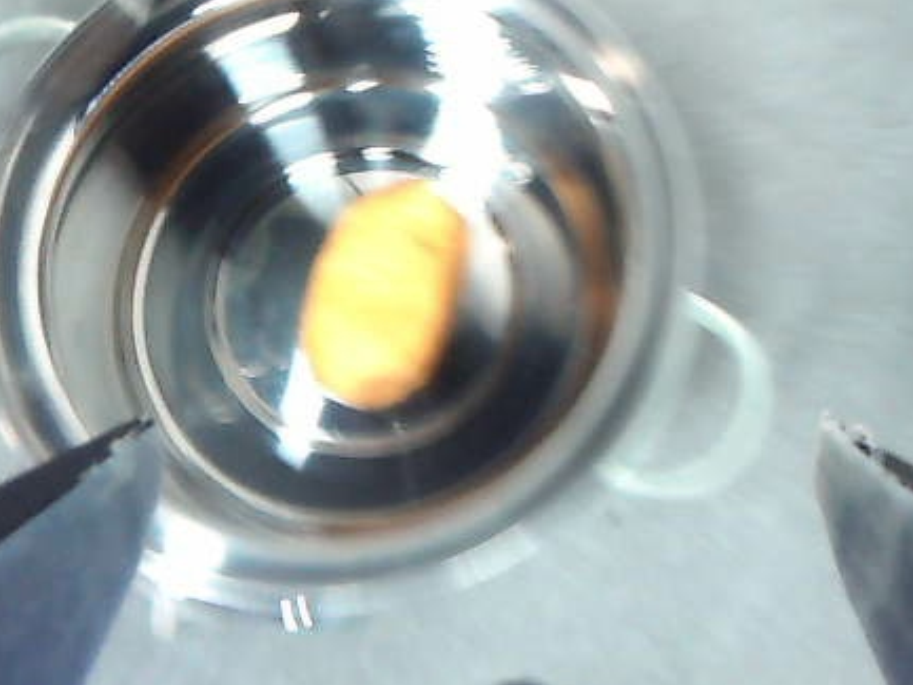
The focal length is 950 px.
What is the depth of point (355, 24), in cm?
37.2
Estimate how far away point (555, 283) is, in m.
0.401
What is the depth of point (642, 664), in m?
0.412
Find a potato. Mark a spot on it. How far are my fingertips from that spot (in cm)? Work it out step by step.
Where the fingertips would meet: at (507, 443), depth ≈ 13.4 cm
Potato: at (389, 291), depth ≈ 33.9 cm
Ahead = object depth - fingertip depth = 33.9 - 13.4 = 20.5 cm
Right of the fingertips ≈ -4.2 cm
Down from the fingertips ≈ -1.5 cm
Straight-line distance = sqrt(ahead^2 + right^2 + down^2) = sqrt(20.5^2 + (-4.2)^2 + (-1.5)^2) = 21.0 cm
